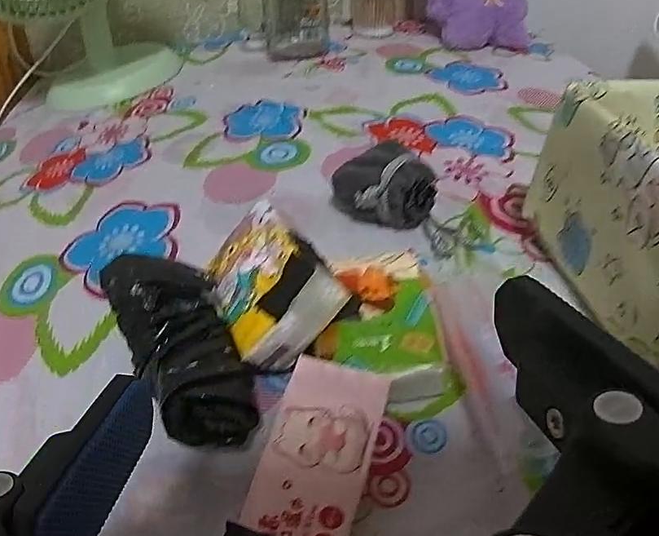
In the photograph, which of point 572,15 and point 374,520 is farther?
point 572,15

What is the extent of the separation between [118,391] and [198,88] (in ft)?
1.49

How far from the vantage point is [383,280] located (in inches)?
9.46

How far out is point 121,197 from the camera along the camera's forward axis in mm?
347

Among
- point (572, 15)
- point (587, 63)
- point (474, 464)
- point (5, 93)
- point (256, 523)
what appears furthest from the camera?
point (587, 63)

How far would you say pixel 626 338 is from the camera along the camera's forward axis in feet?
0.68

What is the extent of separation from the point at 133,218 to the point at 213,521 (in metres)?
0.22

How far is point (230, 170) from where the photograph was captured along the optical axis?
1.192 feet

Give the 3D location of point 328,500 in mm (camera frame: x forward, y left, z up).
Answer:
(167, 1, -83)

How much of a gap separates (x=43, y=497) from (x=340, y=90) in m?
0.45

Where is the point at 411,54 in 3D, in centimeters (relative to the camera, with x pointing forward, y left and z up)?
(53.9, -9.4, 24.7)

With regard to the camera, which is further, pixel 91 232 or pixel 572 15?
pixel 572 15

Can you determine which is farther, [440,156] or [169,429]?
[440,156]

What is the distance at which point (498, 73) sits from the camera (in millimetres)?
491

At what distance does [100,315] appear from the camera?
0.857 feet

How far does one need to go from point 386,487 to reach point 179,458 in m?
0.09

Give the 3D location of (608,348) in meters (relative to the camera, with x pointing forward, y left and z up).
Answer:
(0.066, -0.042, -0.013)

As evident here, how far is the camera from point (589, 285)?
23.3cm

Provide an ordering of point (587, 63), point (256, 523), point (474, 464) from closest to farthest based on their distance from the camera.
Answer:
point (256, 523) < point (474, 464) < point (587, 63)

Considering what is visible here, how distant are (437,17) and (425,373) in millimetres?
504

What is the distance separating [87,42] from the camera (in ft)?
1.60

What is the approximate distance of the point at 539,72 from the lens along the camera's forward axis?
500 millimetres

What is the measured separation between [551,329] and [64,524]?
95mm
